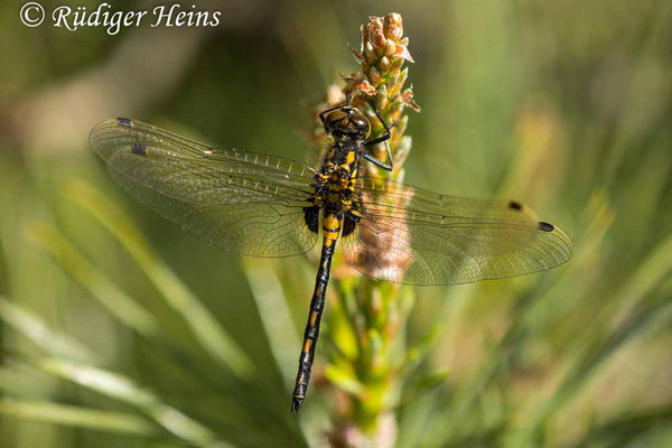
Prompt: How far off is the dragonfly from whoever took this picture? I need it in mm. A rough figure will do. Format: JSON
Response: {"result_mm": 125}

Prompt: How far off is the surface at (x=512, y=243) from whoever took this picture? I need it in mm. A rough figure will do. Format: JSON
Response: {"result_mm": 113}

Prompt: How far off is the surface at (x=140, y=18) from whoever took this picture? I need it in mm. A rough figure will do. Format: JSON
Response: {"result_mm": 150}

Prompt: How far off is the surface at (x=666, y=22) from whoever took this picture? I need it in mm. A rough figure will do. Format: JSON
Response: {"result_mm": 130}

Prompt: How far off is the surface at (x=54, y=109) from whoever took this picture? I need it in mm. A rough figure will do. Format: JSON
Response: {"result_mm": 148}

